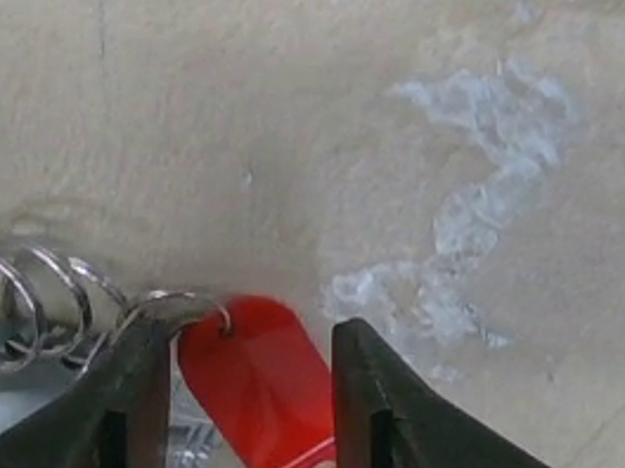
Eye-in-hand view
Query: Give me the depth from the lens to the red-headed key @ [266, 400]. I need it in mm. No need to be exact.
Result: 149 millimeters.
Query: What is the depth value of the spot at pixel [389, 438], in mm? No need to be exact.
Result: 96 millimeters.
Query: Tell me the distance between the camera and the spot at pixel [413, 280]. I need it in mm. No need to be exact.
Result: 166 millimeters.
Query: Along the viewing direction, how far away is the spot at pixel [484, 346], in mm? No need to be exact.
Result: 175 millimeters.
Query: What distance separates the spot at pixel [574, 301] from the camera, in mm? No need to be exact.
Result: 175 millimeters.
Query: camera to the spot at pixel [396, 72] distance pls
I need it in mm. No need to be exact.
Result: 151 millimeters.
